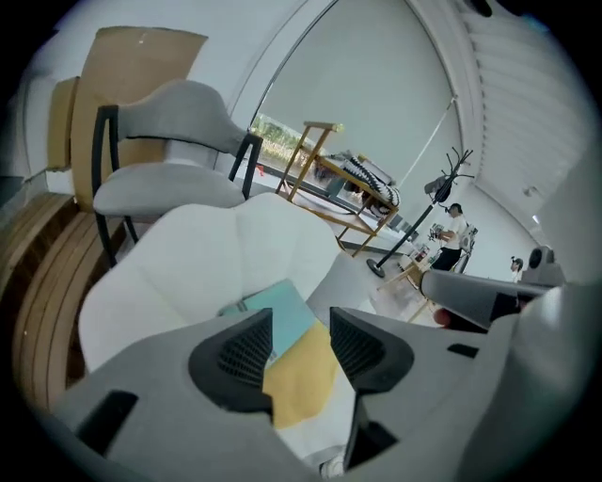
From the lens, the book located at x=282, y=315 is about 38.9 centimetres away.
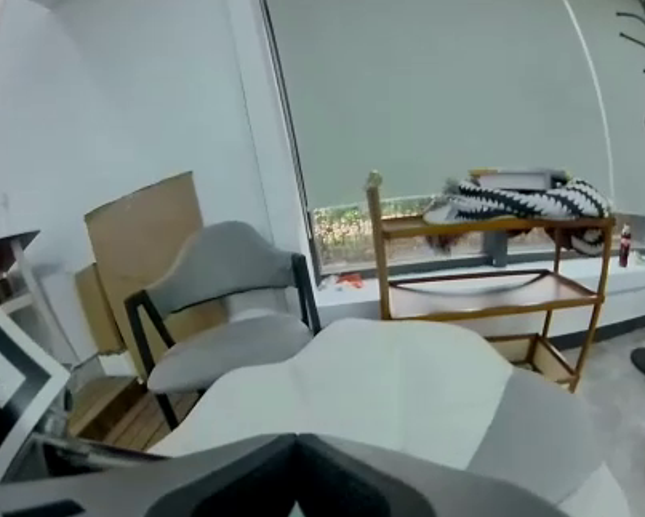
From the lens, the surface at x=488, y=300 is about 63.0 centimetres away.
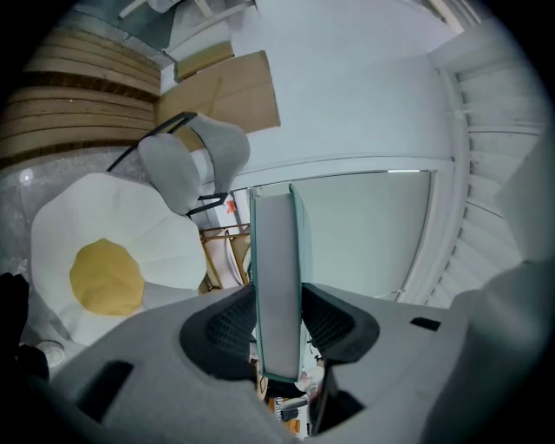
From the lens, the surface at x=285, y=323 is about 9.7 centimetres away.
